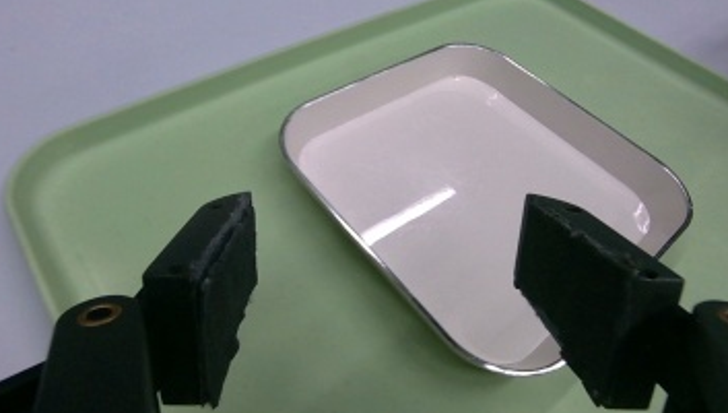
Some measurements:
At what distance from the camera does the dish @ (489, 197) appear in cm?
22.4 centimeters
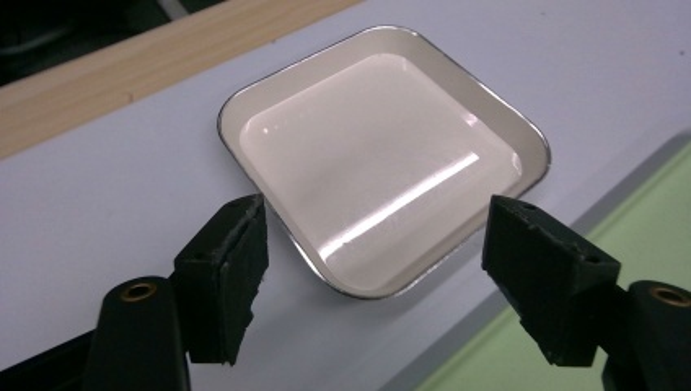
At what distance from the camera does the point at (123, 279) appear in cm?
18.5 centimeters
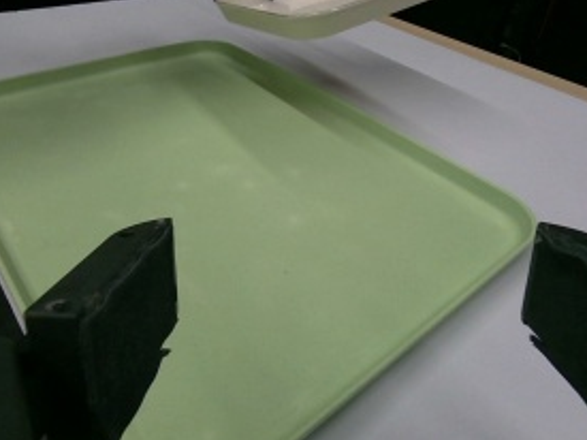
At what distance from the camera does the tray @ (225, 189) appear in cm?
30.4 centimeters
